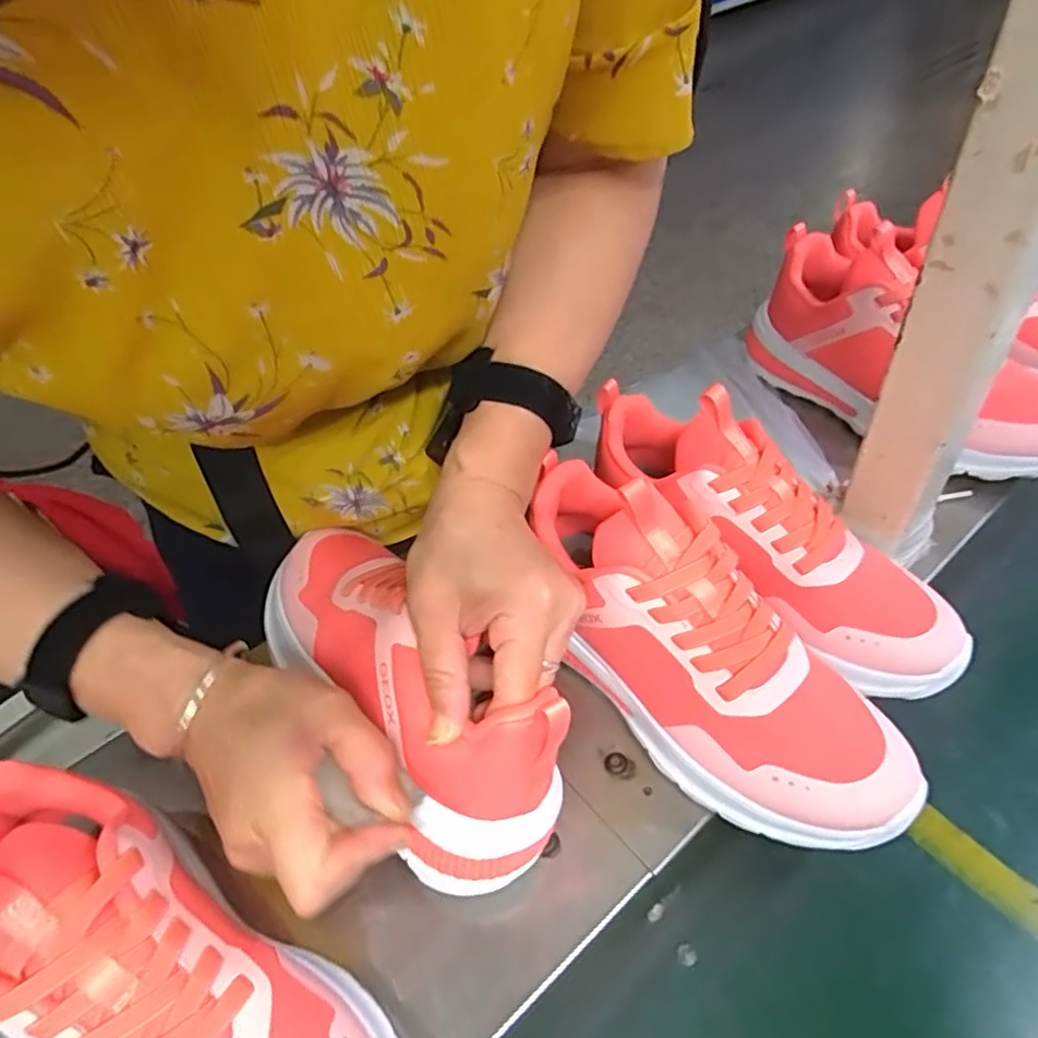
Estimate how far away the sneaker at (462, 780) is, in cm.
33.7
